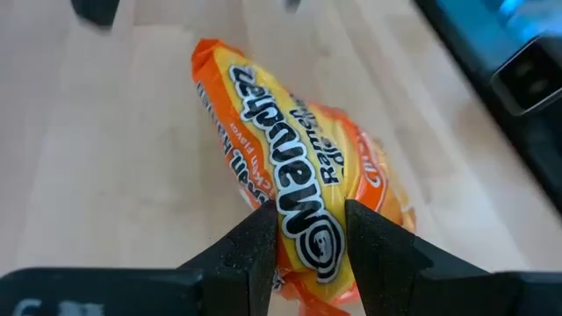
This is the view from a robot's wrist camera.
What's farther from the viewpoint: pixel (378, 56) or the packet at (309, 230)? Answer: pixel (378, 56)
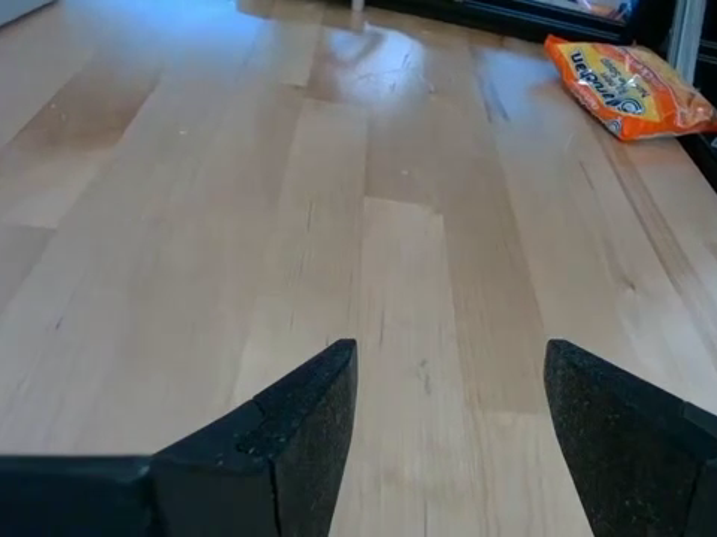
What's farther from the viewpoint: the table at (430, 239) or pixel (454, 354)? Answer: the table at (430, 239)
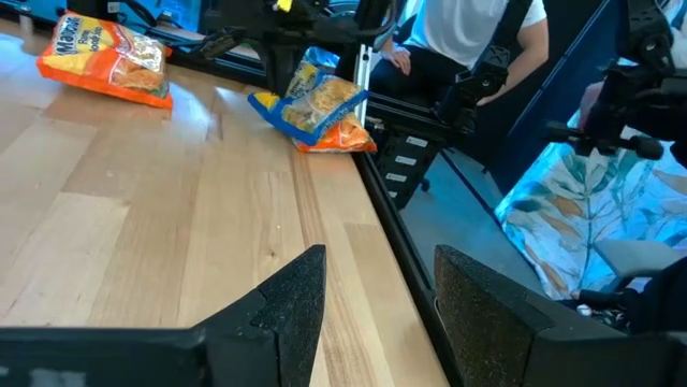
What's farther from the viewpoint: the person at (462, 26) or pixel (91, 324)? Answer: the person at (462, 26)
